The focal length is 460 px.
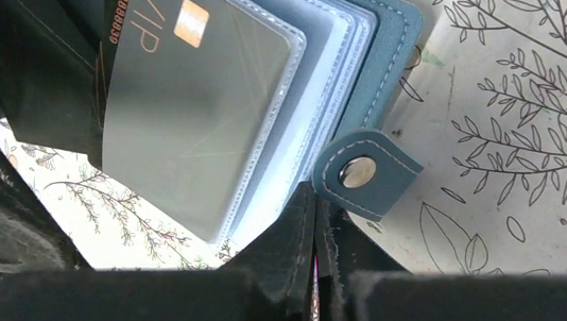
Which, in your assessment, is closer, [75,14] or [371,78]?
[371,78]

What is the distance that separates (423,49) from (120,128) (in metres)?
0.10

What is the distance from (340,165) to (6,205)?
80 mm

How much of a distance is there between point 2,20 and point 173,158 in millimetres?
69

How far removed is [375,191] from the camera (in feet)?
0.41

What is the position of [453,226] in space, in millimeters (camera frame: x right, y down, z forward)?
(50, 19, 131)

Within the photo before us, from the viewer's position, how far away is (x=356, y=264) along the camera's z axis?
8.3cm

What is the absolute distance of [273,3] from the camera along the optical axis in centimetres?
12.2

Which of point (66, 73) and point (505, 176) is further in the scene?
point (66, 73)

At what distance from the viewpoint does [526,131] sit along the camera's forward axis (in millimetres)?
116

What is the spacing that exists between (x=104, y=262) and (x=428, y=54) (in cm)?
19.2

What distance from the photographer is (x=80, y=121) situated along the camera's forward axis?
0.525 feet

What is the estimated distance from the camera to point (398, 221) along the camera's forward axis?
0.464ft

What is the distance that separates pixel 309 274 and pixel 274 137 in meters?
0.06

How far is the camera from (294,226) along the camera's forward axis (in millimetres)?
105

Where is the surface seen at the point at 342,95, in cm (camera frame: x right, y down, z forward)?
(1.7, -1.8, 12.8)

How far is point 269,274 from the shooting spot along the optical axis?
0.08 metres

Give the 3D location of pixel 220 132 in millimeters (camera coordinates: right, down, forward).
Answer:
(-18, -8, 133)

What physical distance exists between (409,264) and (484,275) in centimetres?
11.4

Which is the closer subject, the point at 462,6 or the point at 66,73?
the point at 462,6

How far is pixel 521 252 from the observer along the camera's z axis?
0.12 m
